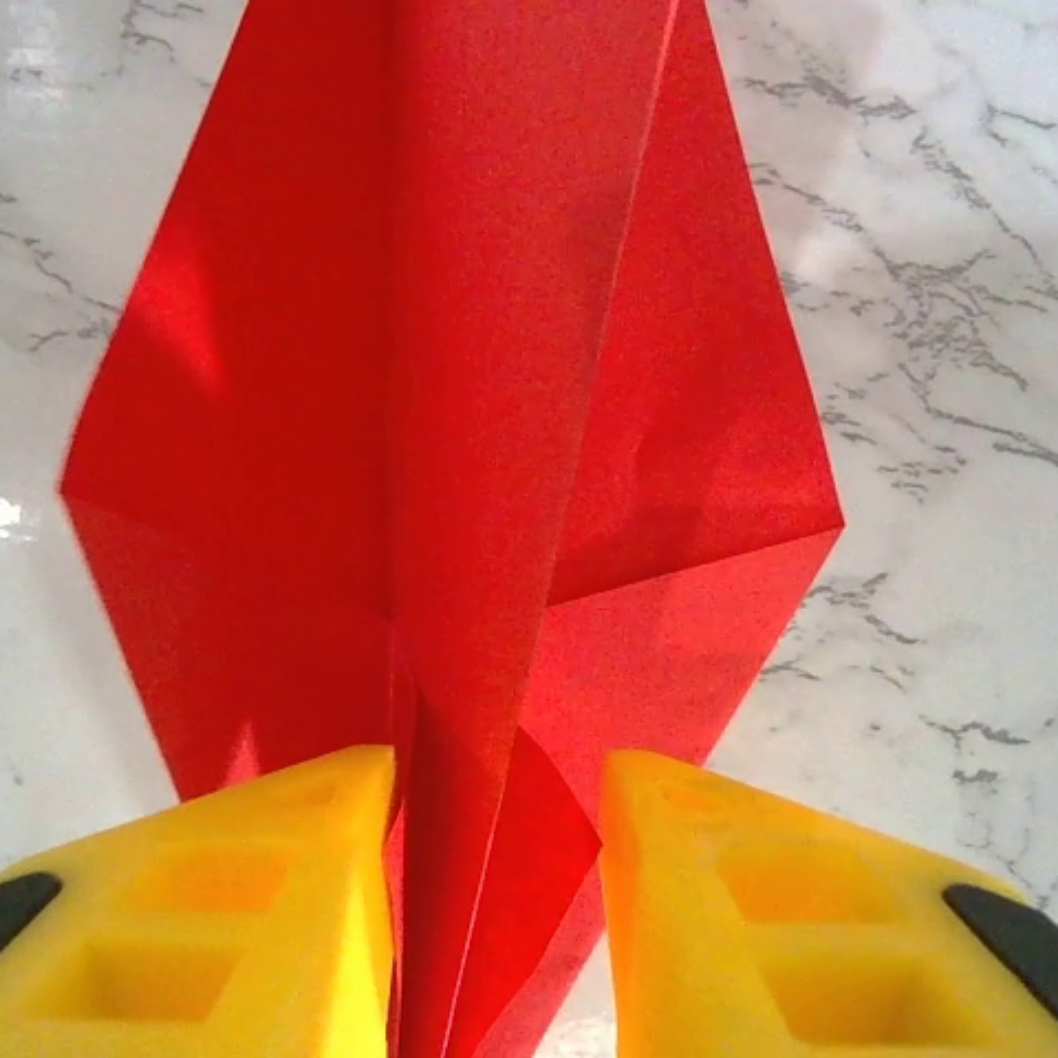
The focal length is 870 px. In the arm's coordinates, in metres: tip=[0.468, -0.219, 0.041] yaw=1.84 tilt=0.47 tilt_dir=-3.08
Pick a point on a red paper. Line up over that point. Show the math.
Red paper: at (448, 472)
Where the gripper would land: (492, 760)
Error right in the image ≈ -0.006 m
Error up in the image ≈ 0.036 m
Image right, in the arm's axes = (cos(yaw), sin(yaw)) = (cos(1.84), sin(1.84)) = (-0.266, 0.964)
Image up, in the arm's axes = (-sin(yaw), cos(yaw)) = (-0.964, -0.266)
Move = error right × image right + error up × image up = -0.006 × (-0.266, 0.964) + 0.036 × (-0.964, -0.266) = (-0.033, -0.015) m
Target = tip + move = (0.468, -0.219) + (-0.033, -0.015) = (0.435, -0.234) m
Distance to move = √((-0.033)² + (-0.015)²) = 0.036 m
Lined up before the move (within 0.02 m)? 0.036 ≥ 0.02, so no
